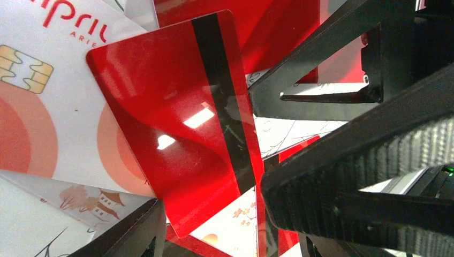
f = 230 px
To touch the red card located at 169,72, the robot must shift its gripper 1 inch left, 2 inches up and 0 inches forward.
